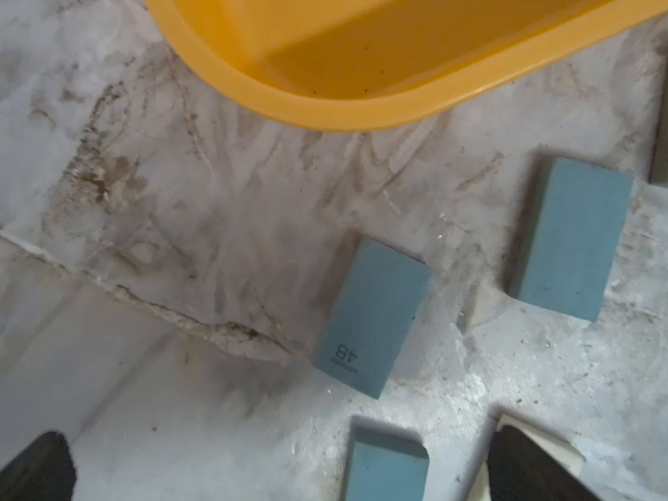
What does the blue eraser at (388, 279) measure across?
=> Just about 25 mm.
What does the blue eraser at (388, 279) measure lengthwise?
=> That's around 43 mm.
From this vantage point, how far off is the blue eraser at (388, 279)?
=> About 145 mm.
